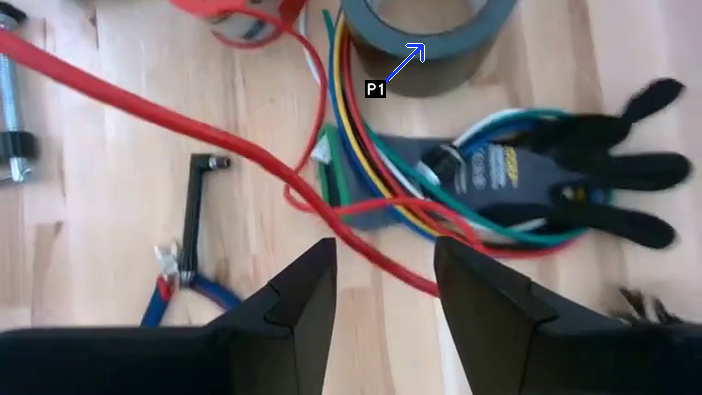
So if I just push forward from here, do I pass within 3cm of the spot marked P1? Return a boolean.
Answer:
false
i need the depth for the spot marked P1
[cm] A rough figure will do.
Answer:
20cm
